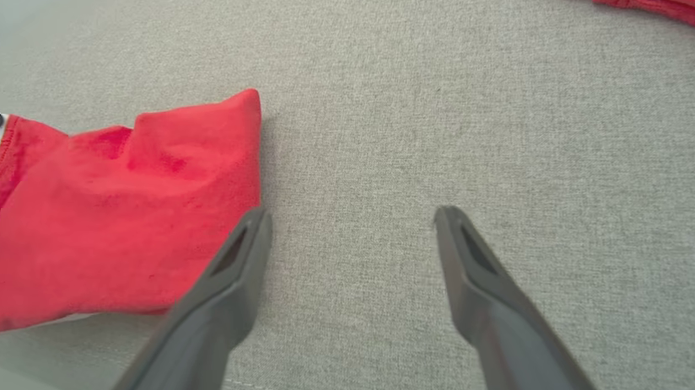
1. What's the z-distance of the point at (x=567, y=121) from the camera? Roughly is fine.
19 centimeters
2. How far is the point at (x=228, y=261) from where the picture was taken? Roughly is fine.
9 centimeters
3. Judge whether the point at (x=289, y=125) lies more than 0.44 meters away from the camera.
No
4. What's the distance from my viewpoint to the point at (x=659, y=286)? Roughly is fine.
15 centimeters
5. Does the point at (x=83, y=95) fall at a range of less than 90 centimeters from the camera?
Yes
